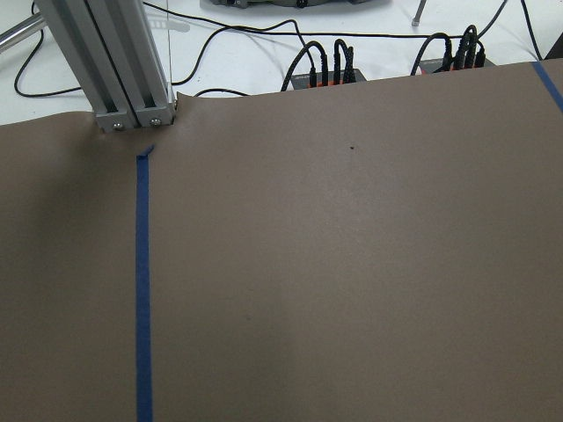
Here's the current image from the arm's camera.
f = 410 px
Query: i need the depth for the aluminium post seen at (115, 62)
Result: 12.2 inches.
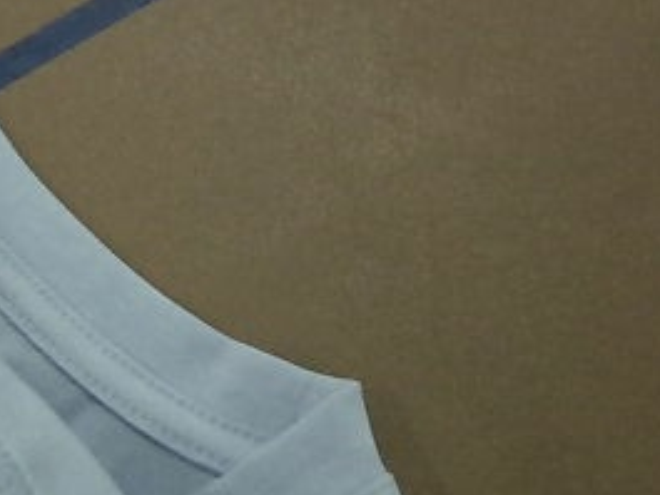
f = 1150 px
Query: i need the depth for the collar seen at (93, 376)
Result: 8.7 inches.
